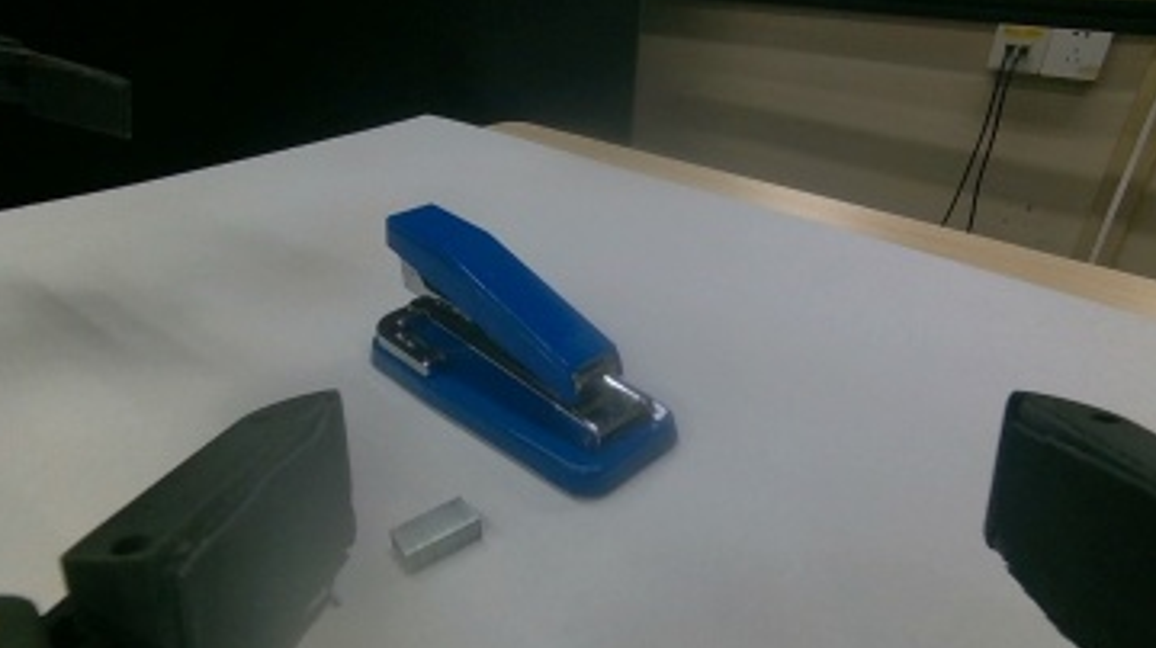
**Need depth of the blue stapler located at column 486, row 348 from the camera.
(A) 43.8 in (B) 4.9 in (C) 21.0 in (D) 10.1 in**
D

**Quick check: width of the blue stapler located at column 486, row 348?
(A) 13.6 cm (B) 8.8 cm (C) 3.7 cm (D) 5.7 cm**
D

